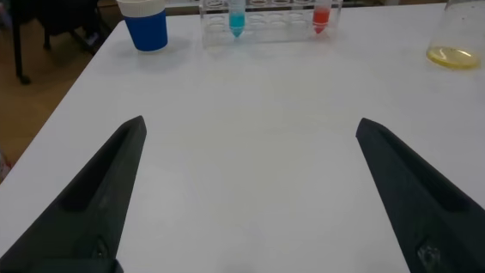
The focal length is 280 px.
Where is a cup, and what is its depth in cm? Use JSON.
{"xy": [151, 34], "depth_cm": 46.0}
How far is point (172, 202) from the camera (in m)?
0.263
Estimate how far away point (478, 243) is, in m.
0.071
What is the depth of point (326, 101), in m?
0.367
